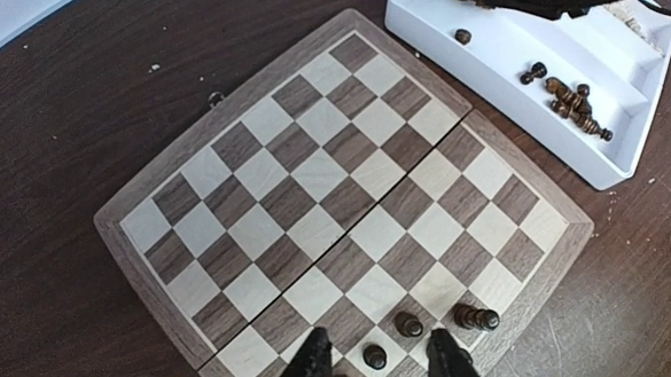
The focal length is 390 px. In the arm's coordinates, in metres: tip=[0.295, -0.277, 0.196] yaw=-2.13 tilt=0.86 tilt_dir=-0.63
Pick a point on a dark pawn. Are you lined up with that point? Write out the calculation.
Dark pawn: at (375, 358)
Where the gripper would land if it went straight down: (360, 325)
Offset right in the image ≈ 0.010 m
Offset up in the image ≈ -0.021 m
Image right, in the arm's axes = (cos(yaw), sin(yaw)) = (cos(-2.13), sin(-2.13)) = (-0.531, -0.848)
Image up, in the arm's axes = (-sin(yaw), cos(yaw)) = (0.848, -0.531)
Move = offset right · image right + offset up · image up = 0.010 · (-0.531, -0.848) + (-0.021) · (0.848, -0.531) = (-0.023, 0.003) m
New position = tip + move = (0.295, -0.277) + (-0.023, 0.003) = (0.272, -0.274) m
Length of the move = √((-0.023)² + 0.003²) = 0.023 m
Lined up (within 0.02 m)? 0.023 ≥ 0.02, so no
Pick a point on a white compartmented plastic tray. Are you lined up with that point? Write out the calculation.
White compartmented plastic tray: at (592, 48)
Where the gripper would land if it went straight down: (360, 325)
Offset right in the image ≈ 0.251 m
Offset up in the image ≈ 0.267 m
Image right, in the arm's axes = (cos(yaw), sin(yaw)) = (cos(-2.13), sin(-2.13)) = (-0.531, -0.848)
Image up, in the arm's axes = (-sin(yaw), cos(yaw)) = (0.848, -0.531)
Move = offset right · image right + offset up · image up = 0.251 · (-0.531, -0.848) + 0.267 · (0.848, -0.531) = (0.093, -0.355) m
New position = tip + move = (0.295, -0.277) + (0.093, -0.355) = (0.388, -0.632) m
Length of the move = √(0.093² + (-0.355)²) = 0.367 m
Lined up (within 0.02 m)? 0.367 ≥ 0.02, so no
